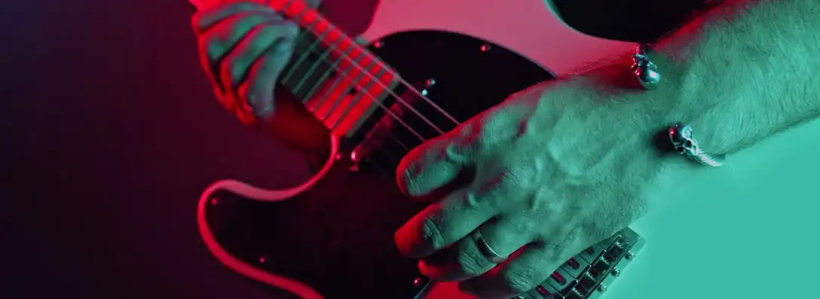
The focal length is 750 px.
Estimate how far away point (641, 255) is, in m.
0.39
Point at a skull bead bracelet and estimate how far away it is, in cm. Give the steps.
Pixel: (679, 129)
Opposite edges: (634, 47), (711, 166)
Apparent size = √((711 - 634)² + (166 - 47)²) = 142 px
True size ≈ 6.8 cm
Depth = focal length · true size / apparent size = 750 · 6.8 / 142 = 35.9 cm
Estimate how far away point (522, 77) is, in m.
0.42
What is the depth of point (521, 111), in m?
0.36
